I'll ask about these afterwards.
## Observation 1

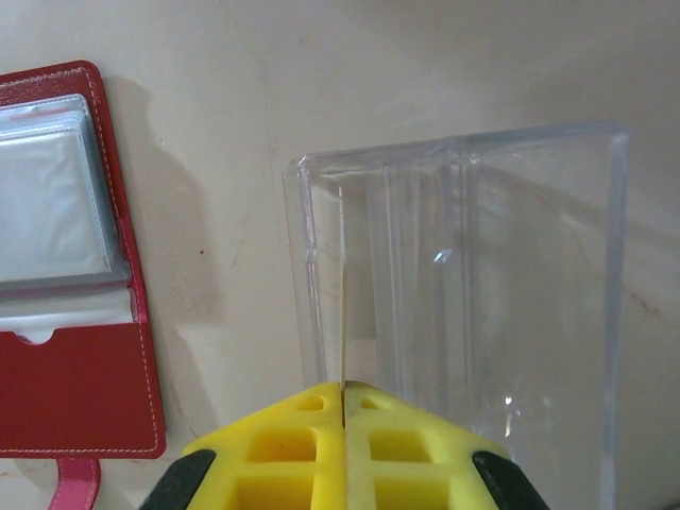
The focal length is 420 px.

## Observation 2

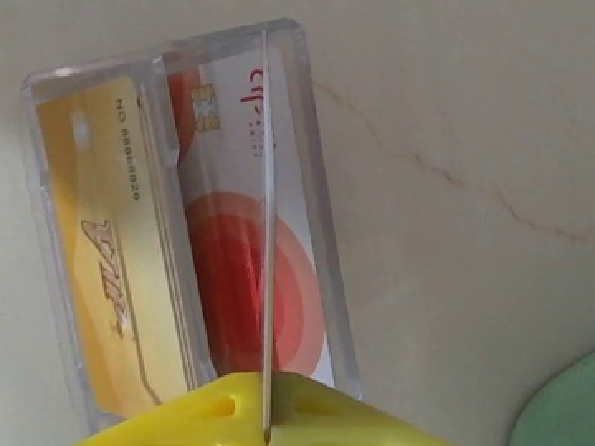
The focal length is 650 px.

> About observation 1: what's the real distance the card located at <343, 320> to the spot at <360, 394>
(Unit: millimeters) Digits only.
72
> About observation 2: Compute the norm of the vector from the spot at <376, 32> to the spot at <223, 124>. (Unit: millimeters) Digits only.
73
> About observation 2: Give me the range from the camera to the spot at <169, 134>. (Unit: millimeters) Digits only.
146
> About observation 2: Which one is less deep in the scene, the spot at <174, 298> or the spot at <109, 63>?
spot at <174, 298>
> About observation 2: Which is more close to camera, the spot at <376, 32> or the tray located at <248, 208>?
tray located at <248, 208>
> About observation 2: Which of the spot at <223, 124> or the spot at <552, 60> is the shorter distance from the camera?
spot at <223, 124>
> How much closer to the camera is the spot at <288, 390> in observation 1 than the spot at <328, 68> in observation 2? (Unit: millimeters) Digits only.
33
